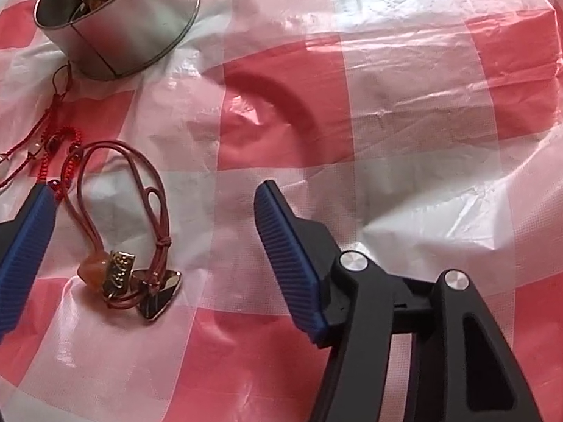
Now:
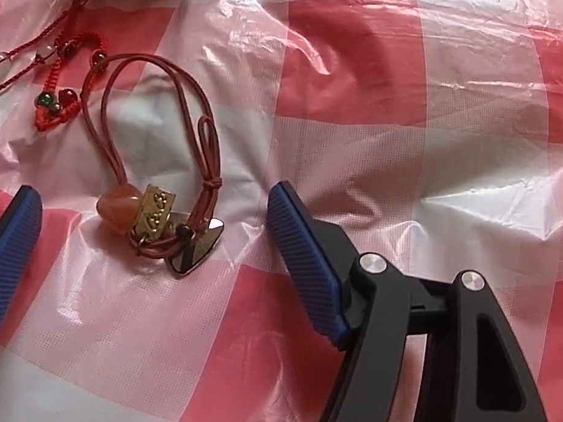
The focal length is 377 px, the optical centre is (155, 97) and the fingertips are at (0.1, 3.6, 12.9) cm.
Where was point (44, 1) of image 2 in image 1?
[30, 102]
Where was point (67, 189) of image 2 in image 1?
[60, 260]
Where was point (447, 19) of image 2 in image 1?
[372, 44]
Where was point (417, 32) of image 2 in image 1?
[339, 67]
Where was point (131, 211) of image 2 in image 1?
[100, 273]
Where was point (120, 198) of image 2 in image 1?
[94, 263]
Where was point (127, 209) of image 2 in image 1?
[97, 272]
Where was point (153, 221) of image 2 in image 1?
[118, 279]
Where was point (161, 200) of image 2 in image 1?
[122, 262]
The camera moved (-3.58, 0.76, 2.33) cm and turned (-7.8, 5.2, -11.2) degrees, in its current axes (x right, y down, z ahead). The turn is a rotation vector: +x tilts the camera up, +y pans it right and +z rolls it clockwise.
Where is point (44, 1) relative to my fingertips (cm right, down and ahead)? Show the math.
In image 1: (30, 102)
Lens distortion: small
Corrected for the turn = (30, 102) rotated by (7.8, -5.2, 11.2) degrees = (-4, 21)
Disparity in x = -4 - 44 = -48 px
Pixels from centre = -4 - 155 = -159 px
Depth = (focal length * move right - pixels from centre * move ahead) / disparity = (377 * (-3.58) - (-159) * 2.33) / (-48) = (-1349.66 - (-370.47)) / (-48) = -979.19 / (-48) = 20.4 cm
Right of the camera ~ -6.3 cm
Down from the camera ~ -5.5 cm
From the fingertips = (right, down, depth) - fingertips = (-6.3, -5.5, 20.4) - (0.1, 3.6, 12.9) = (-6.4, -9.1, 7.5) cm
Would the fingertips close on that exact spot? no
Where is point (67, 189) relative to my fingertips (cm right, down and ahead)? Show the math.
In image 1: (60, 260)
Lens distortion: too large to triangulate
Depth ~ 13.1 cm
Right of the camera ~ -3.2 cm
Down from the camera ~ 3.3 cm
From the fingertips = (right, down, depth) - fingertips = (-3.2, 3.3, 13.1) - (0.1, 3.6, 12.9) = (-3.3, -0.3, 0.2) cm
Would the fingertips close on that exact spot? maybe
